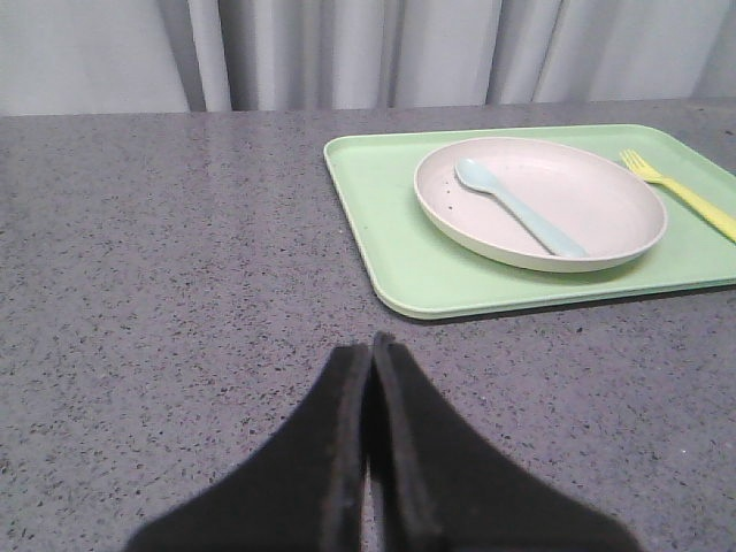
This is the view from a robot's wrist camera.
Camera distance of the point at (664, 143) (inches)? 24.0 in
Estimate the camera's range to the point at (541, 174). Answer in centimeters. 52.5 cm
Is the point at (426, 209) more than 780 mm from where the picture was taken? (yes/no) No
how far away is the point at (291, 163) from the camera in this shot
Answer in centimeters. 53.5 cm
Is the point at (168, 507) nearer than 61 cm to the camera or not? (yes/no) Yes
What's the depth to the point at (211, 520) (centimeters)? 6.0 cm
